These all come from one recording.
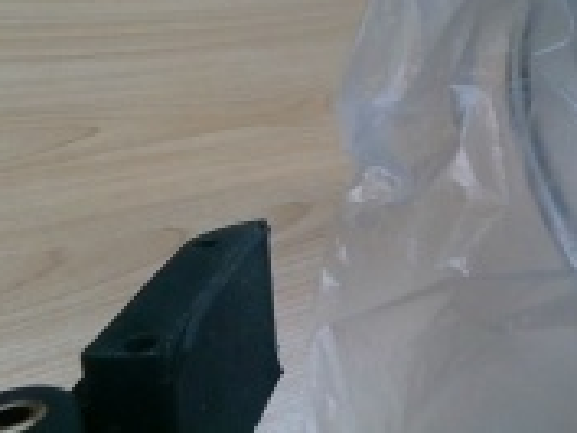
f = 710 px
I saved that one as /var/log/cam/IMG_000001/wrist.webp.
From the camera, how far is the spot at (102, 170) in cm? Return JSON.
{"result_cm": 29.1}
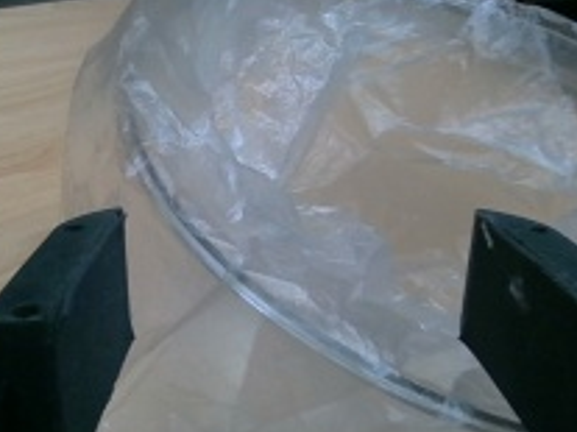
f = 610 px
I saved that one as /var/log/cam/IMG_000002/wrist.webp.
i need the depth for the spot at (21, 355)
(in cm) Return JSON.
{"result_cm": 6.6}
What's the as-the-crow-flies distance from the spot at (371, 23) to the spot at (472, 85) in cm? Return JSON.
{"result_cm": 4.1}
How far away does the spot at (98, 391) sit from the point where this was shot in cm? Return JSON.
{"result_cm": 8.2}
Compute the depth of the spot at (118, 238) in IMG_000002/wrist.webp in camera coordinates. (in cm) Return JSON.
{"result_cm": 9.3}
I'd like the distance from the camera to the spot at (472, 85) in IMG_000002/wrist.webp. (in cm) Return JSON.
{"result_cm": 21.6}
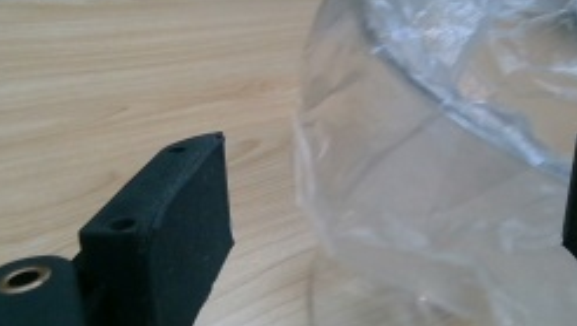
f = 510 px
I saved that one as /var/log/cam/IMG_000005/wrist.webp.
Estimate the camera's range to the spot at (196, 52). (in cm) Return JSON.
{"result_cm": 42.6}
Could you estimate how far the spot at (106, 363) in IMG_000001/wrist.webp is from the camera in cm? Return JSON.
{"result_cm": 7.3}
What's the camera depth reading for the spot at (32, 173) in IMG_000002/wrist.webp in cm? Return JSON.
{"result_cm": 32.3}
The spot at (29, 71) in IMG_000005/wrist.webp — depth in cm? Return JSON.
{"result_cm": 37.2}
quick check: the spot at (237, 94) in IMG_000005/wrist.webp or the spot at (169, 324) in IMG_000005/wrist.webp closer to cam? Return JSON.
{"result": "spot at (169, 324) in IMG_000005/wrist.webp"}
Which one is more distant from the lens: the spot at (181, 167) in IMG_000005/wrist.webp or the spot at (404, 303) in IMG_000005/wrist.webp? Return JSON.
{"result": "spot at (404, 303) in IMG_000005/wrist.webp"}
